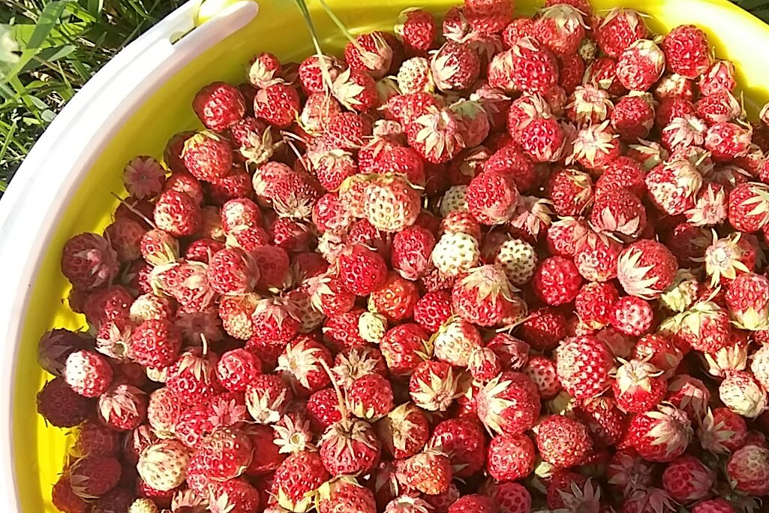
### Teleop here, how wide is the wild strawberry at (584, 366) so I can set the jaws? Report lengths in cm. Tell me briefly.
1.5 cm or so.

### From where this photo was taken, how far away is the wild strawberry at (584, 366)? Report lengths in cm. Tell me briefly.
Depth: 36.9 cm.

